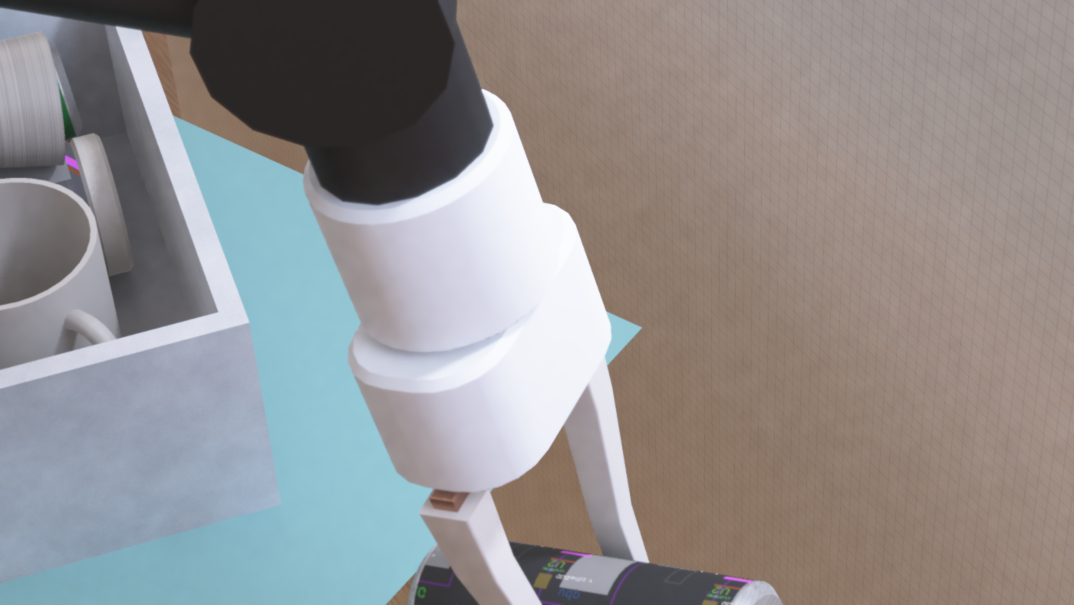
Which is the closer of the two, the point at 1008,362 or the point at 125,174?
the point at 1008,362

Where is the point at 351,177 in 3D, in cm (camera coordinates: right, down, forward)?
(-5.6, -3.8, 80.2)

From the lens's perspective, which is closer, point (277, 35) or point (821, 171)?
point (277, 35)

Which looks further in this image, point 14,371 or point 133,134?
point 133,134

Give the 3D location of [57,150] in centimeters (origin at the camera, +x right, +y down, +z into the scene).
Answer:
(-23.0, -7.3, 127.0)

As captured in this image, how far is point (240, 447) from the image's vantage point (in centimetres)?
121.1

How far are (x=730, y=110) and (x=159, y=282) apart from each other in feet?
1.08

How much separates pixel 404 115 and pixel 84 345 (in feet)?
1.59

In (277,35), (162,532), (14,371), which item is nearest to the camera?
(277,35)

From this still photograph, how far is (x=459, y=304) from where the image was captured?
0.82 m

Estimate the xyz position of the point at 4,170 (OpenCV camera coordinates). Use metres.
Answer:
(-0.261, -0.065, 1.302)

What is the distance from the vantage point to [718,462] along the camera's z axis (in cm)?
167.0

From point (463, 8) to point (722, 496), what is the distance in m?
0.36

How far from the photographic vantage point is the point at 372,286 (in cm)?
82.5

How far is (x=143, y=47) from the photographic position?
1.30 m

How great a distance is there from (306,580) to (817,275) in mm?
376

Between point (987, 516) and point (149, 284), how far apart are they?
1.479 feet

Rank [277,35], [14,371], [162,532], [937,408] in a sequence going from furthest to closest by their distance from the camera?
1. [937,408]
2. [162,532]
3. [14,371]
4. [277,35]

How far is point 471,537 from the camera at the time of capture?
0.87m

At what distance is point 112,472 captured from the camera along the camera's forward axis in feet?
3.92

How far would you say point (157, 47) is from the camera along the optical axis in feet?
9.61

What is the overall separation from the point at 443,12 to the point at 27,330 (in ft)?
1.64

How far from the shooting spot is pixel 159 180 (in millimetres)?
1303
